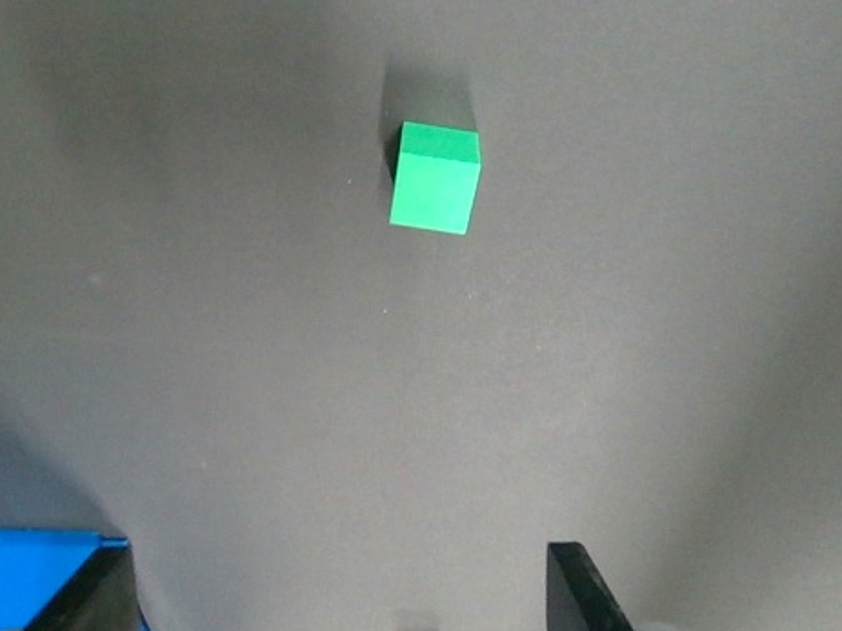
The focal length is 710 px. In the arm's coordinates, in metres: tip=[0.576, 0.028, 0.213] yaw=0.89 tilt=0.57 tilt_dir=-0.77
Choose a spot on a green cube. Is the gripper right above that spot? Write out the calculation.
Green cube: pixel (433, 179)
Going straight down, the gripper lands at: (388, 173)
Offset right in the picture ≈ 0.021 m
Offset up in the picture ≈ 0.013 m
Picture right, in the arm's axes = (cos(yaw), sin(yaw)) = (cos(0.89), sin(0.89)) = (0.629, 0.777)
Picture up, in the arm's axes = (-sin(yaw), cos(yaw)) = (-0.777, 0.629)
Move = offset right × picture right + offset up × picture up = 0.021 × (0.629, 0.777) + 0.013 × (-0.777, 0.629) = (0.003, 0.024) m
Target = tip + move = (0.576, 0.028) + (0.003, 0.024) = (0.579, 0.052) m
Length of the move = √(0.003² + 0.024²) = 0.024 m
Lined up (within 0.02 m)? 0.024 ≥ 0.02, so no
